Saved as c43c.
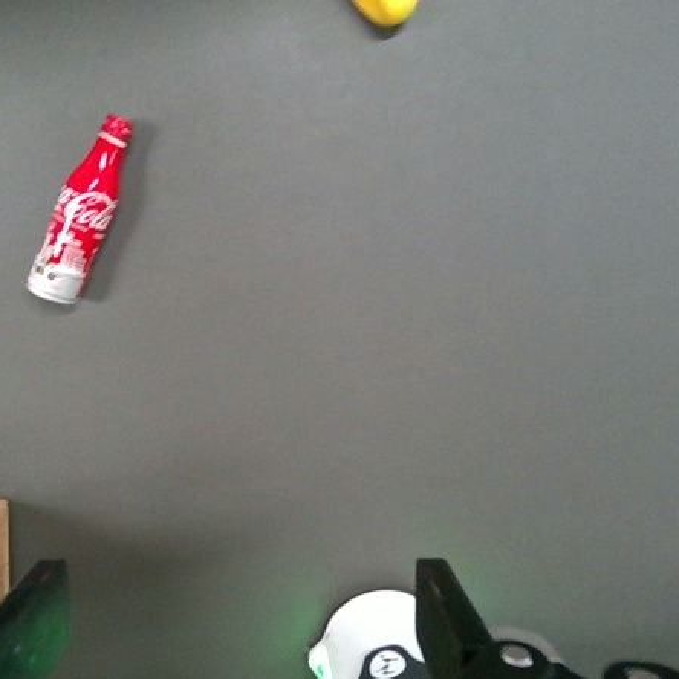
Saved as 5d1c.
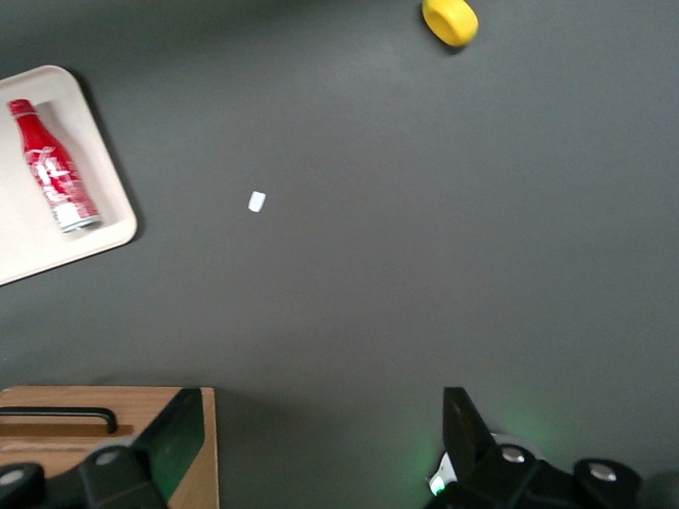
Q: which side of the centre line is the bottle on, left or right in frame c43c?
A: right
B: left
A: B
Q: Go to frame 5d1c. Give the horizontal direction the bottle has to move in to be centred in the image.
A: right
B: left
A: A
